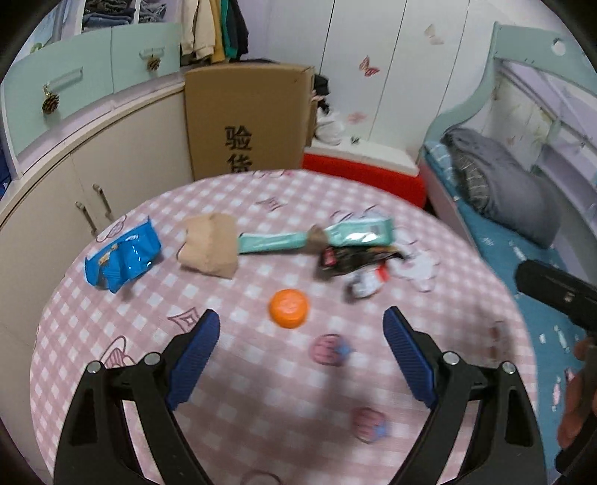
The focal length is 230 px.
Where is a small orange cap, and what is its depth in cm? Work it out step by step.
Position in the image: (288, 308)
Edge pixels: (268, 309), (309, 309)
Apparent size = 309 − 268 = 41 px
Physical size ≈ 3.1 cm
Distance = focal length × physical size / apparent size = 230 × 3.1 / 41 = 17.4 cm
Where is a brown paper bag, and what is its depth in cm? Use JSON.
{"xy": [211, 246], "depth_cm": 18.4}
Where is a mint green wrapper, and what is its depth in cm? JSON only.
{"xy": [360, 233], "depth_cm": 20.8}
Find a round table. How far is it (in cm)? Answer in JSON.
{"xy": [261, 392], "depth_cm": 13.3}
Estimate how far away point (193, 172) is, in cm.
88.7
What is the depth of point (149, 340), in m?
0.14
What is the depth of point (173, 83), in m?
0.65
